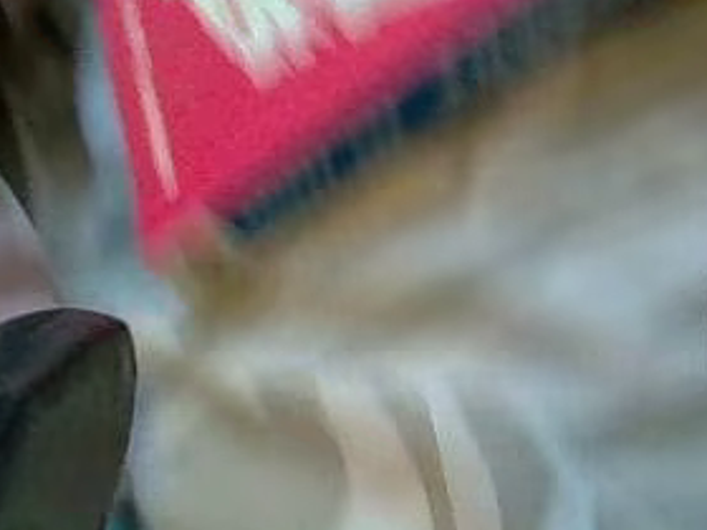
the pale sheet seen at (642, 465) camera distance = 11.6 centimeters
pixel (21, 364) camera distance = 8.1 centimeters
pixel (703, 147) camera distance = 13.0 centimeters
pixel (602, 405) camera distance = 12.3 centimeters
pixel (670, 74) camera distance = 13.4 centimeters
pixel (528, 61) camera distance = 14.9 centimeters
